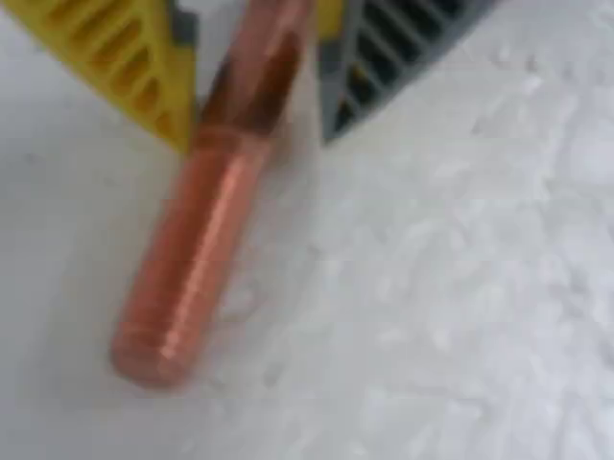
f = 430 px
Along the camera's viewing axis, the spot at pixel 59,81 is 4.5 inches out.
The estimated depth of the spot at pixel 607,80 from the camera is 4.5 inches.
Taking depth into account, the spot at pixel 479,41 and the spot at pixel 485,62 are 0.2 inches apart.
The distance between the lens and the spot at pixel 605,123 is 4.4 inches.
The spot at pixel 479,41 sits 4.5 inches from the camera.
